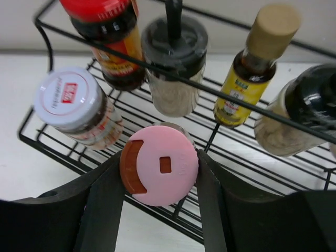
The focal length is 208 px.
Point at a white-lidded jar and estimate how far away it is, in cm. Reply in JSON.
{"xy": [71, 102], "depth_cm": 18.9}
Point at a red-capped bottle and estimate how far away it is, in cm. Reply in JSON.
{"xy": [105, 31], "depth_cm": 19.1}
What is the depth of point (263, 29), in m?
0.14
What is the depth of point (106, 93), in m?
0.47
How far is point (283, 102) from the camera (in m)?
0.18
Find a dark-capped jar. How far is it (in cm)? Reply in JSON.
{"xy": [307, 116], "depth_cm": 16.6}
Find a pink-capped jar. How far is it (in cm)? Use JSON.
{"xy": [160, 165], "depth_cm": 12.1}
